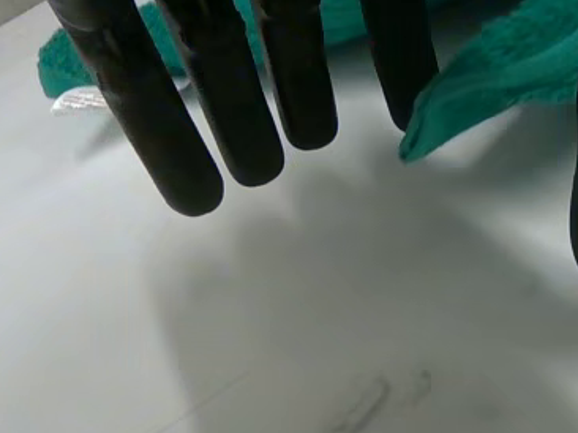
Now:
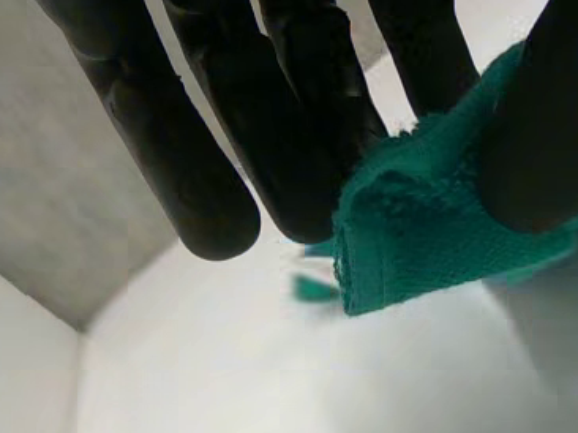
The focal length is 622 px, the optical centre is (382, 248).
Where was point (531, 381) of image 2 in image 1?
[391, 181]
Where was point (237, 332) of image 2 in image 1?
[25, 131]
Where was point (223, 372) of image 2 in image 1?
out of view
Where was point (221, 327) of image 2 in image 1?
[7, 126]
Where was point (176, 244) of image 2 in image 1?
out of view
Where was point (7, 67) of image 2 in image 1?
out of view
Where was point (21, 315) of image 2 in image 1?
out of view
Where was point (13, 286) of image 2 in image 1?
out of view
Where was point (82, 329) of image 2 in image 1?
out of view
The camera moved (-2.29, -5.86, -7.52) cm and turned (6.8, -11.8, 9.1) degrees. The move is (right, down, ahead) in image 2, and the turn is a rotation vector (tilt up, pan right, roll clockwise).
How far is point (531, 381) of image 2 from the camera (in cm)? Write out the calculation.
Same point in image 1: (391, 181)
Lens distortion: small
With the camera's turn undone = (391, 181) rotated by (-6.8, 11.8, -9.1) degrees = (515, 243)
Shift in y = 243 − 381 = -138 px
Pixels from centre = 243 − 248 = -5 px
Depth = (focal length × move down − pixels from centre × move ahead) ÷ shift = (622 × (-5.86) − (-5) × (-7.52)) ÷ (-138) = (-3644.92 − 37.6) ÷ (-138) = -3682.52 ÷ (-138) = 26.7 cm
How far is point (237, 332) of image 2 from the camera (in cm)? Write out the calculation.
Same point in image 1: (25, 131)
Lens distortion: small
With the camera's turn undone = (25, 131) rotated by (-6.8, 11.8, -9.1) degrees = (175, 255)
Shift in y = 255 − 332 = -77 px
Pixels from centre = 255 − 248 = 7 px
Depth = (focal length × move down − pixels from centre × move ahead) ÷ shift = (622 × (-5.86) − 7 × (-7.52)) ÷ (-77) = (-3644.92 − (-52.64)) ÷ (-77) = -3592.28 ÷ (-77) = 46.7 cm
